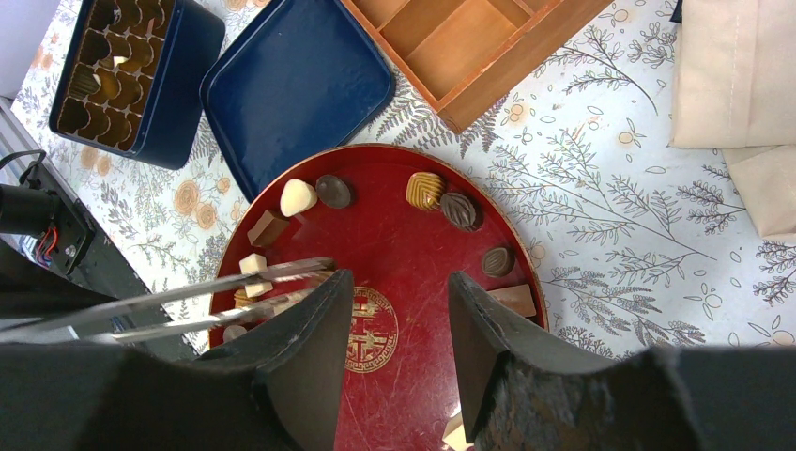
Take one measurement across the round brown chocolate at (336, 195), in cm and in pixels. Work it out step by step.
Physical span ≈ 3.5 cm
Opposite edges: (319, 178), (347, 206)
Apparent span = √((347 − 319)² + (206 − 178)²) = 40 px
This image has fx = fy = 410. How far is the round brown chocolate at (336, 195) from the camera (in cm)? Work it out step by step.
Depth = focal length × physical span / apparent span = 410 × 3.5 / 40 = 35.9 cm
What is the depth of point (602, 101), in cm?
28.2
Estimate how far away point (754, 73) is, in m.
0.222
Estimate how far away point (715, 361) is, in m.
0.033
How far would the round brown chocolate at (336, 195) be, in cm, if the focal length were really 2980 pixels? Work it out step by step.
Depth = focal length × physical span / apparent span = 2980 × 3.5 / 40 = 260.8 cm
